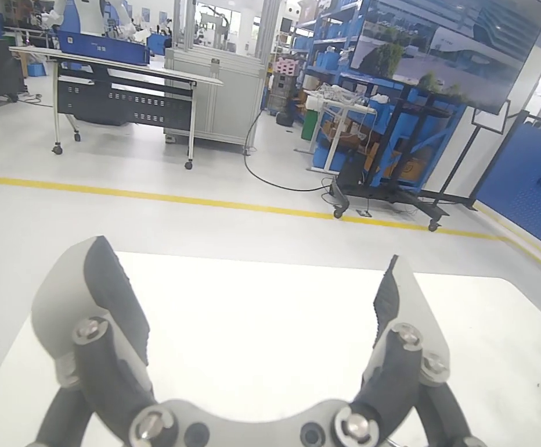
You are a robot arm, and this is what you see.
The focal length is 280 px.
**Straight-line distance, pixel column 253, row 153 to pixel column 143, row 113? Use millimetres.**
1346 mm

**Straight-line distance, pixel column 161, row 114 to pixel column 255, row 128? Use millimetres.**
1122 mm

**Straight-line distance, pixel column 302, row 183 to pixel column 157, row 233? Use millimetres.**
1645 mm

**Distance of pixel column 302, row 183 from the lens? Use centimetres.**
284.7 cm

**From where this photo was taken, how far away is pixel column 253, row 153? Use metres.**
3.349 m

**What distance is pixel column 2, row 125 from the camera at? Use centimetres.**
243.9 cm

